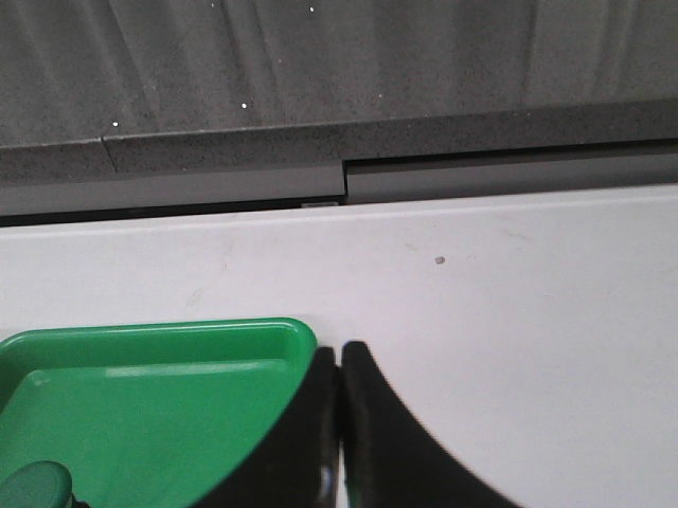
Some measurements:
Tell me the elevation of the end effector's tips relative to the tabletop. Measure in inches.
8.6
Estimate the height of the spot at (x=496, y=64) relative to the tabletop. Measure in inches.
3.9
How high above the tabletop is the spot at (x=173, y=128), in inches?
3.9
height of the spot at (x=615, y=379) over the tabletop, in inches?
0.0
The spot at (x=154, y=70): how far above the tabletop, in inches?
3.9
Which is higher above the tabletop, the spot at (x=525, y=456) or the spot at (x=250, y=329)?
spot at (x=250, y=329)
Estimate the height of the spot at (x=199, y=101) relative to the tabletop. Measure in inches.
3.9
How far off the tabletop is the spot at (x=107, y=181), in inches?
1.8
